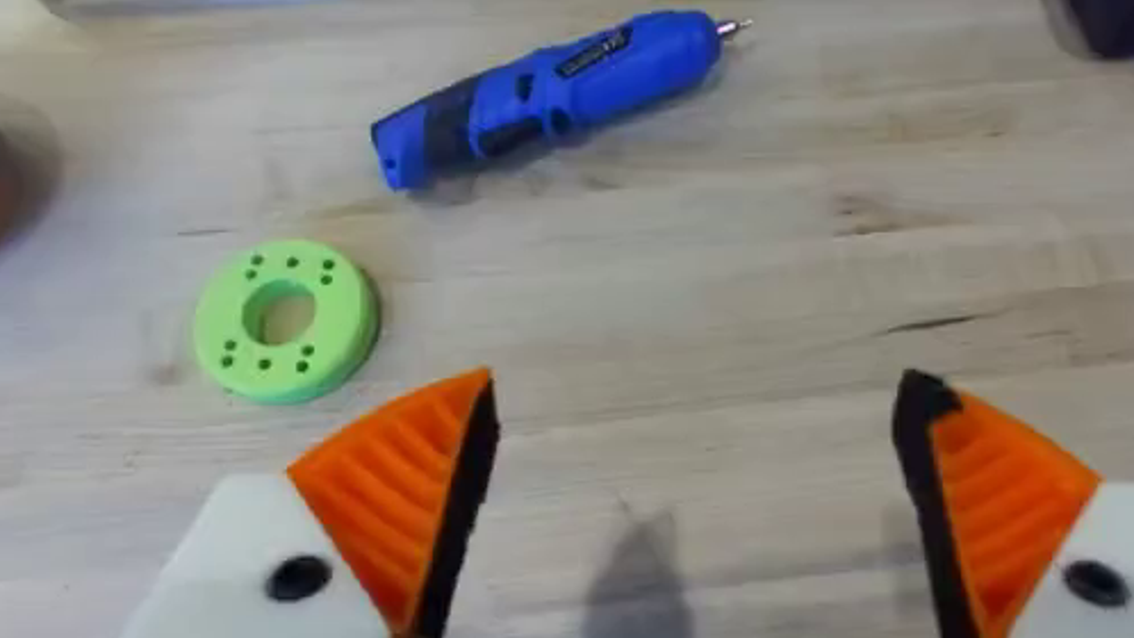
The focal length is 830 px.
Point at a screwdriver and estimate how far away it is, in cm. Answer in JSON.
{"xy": [545, 99], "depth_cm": 45.3}
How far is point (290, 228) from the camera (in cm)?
46.6
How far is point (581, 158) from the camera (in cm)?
48.4
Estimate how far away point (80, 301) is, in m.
0.449
